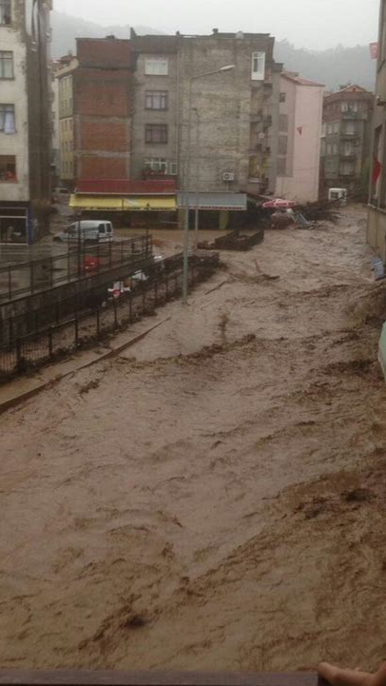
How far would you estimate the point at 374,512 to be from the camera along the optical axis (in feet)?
38.9

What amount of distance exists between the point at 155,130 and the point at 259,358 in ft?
142

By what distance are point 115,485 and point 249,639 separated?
5237 millimetres

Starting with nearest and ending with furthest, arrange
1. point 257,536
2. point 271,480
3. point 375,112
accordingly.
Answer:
point 257,536
point 271,480
point 375,112

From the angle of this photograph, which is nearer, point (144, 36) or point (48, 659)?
point (48, 659)

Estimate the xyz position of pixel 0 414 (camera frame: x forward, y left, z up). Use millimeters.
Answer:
(16848, 4236, -1568)

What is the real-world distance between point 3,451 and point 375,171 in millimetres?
14476

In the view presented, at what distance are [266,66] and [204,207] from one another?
1540 centimetres

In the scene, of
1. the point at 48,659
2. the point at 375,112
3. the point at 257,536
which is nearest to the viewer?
the point at 48,659

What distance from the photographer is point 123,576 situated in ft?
33.3

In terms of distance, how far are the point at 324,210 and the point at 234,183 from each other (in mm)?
13999

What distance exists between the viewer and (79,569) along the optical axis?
34.0 ft

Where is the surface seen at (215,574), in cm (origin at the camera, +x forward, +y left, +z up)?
(1026, -30, -309)

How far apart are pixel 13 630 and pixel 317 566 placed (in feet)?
13.1

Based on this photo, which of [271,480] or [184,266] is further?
[184,266]

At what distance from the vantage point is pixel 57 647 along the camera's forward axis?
849 centimetres

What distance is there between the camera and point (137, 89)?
204 ft

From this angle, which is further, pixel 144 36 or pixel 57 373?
pixel 144 36

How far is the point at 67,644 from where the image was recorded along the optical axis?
28.0 ft

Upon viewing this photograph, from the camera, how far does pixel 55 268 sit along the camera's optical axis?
94.4 ft

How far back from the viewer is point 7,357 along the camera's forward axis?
20.0m

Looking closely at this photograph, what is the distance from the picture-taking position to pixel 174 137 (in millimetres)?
62396

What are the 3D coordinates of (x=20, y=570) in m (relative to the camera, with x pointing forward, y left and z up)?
(10.35, 2.33, -3.07)
